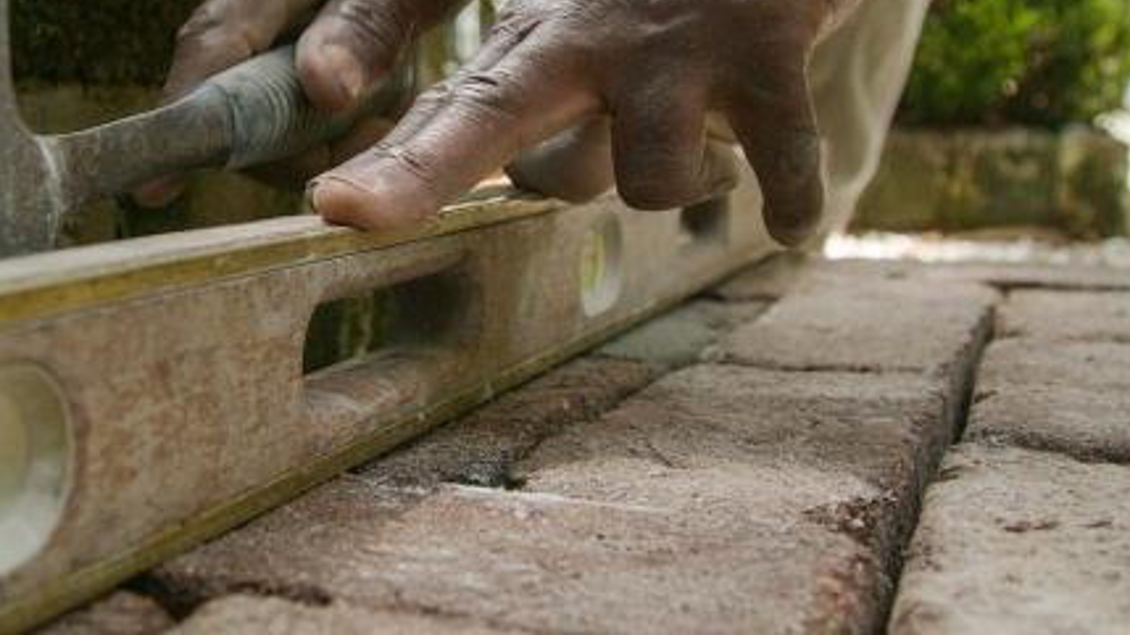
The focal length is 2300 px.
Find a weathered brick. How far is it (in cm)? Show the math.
Pixel: (759, 451)
Opposite edges: (517, 472), (944, 446)
Span in the image = sqrt((944 - 517)^2 + (472 - 446)^2) = 428 px
Actual span: about 12.0 cm
Depth = focal length * actual span / span in the image = 2300 * 12.0 / 428 = 64.5 cm
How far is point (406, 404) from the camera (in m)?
0.646
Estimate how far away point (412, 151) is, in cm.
62.5
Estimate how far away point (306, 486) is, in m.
0.592
